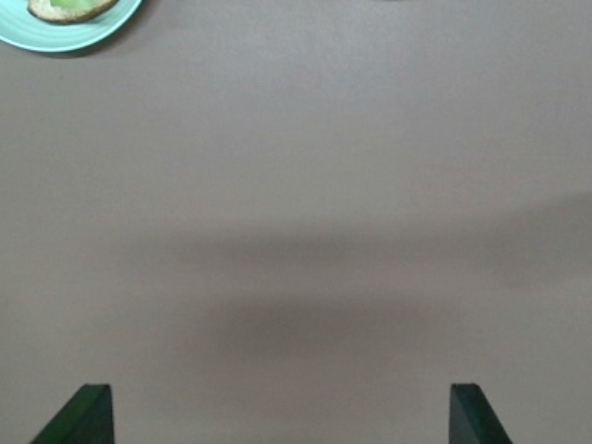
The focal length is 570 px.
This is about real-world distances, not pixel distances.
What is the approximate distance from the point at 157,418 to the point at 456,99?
0.44 m

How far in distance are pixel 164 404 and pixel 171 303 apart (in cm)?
10.9

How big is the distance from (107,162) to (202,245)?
0.400ft

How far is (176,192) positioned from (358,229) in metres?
0.18

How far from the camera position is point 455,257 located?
1.827 feet

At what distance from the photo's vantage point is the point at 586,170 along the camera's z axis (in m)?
0.53

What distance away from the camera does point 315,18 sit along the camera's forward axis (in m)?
0.52

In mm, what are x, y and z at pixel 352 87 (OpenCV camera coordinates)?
(53, -127, 530)

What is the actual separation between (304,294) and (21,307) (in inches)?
11.24

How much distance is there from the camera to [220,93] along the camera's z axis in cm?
53.8

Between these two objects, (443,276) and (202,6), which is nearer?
(202,6)

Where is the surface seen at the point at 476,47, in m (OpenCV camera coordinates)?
(0.168, -0.163, 0.517)

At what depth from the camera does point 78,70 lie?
540 mm

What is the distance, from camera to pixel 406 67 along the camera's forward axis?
1.718ft

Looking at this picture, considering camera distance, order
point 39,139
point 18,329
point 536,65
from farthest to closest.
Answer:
1. point 18,329
2. point 39,139
3. point 536,65

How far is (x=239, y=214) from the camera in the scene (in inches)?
22.03

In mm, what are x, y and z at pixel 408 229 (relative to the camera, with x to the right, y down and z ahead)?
(109, 7, 554)

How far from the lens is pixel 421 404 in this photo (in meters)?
0.59

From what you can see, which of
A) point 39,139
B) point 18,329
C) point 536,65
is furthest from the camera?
point 18,329

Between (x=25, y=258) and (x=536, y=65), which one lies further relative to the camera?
(x=25, y=258)

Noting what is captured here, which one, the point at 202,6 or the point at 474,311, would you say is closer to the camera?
the point at 202,6

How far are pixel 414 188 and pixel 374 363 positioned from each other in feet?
0.60

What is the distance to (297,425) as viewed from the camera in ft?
1.97
